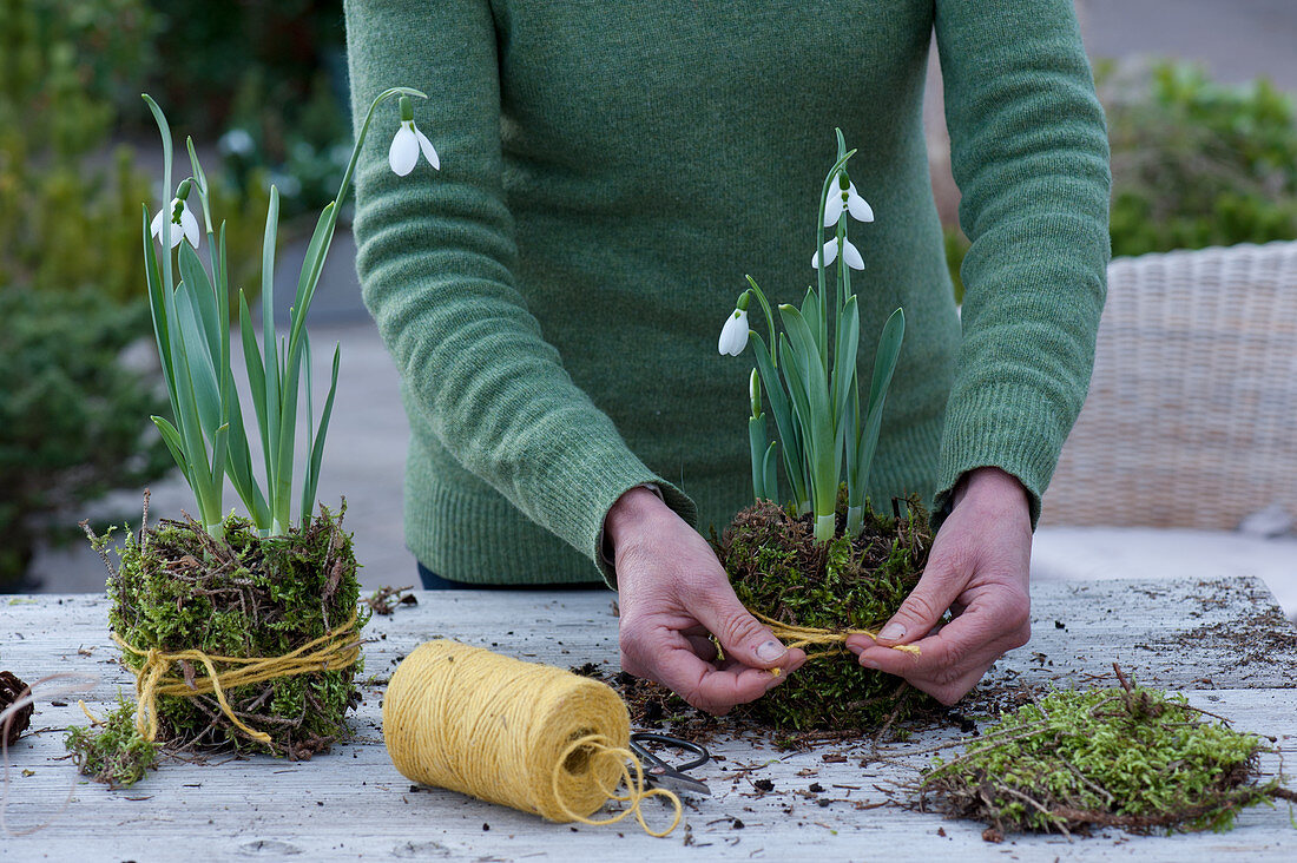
Between the spot at pixel x=644, y=271 and the sweater cuff @ x=999, y=442, which is at greater depth?
spot at pixel x=644, y=271
For this image, determine the depth of the moss ball @ x=828, y=604. Measure in cm.
121
The spot at pixel x=647, y=73 further away than the spot at pixel x=914, y=607? (yes/no)
yes
How far is the scissors from me, looking through this camera, in cm?
114
How much distance separates the camera from the spot at pixel x=198, y=537, in cm?
119
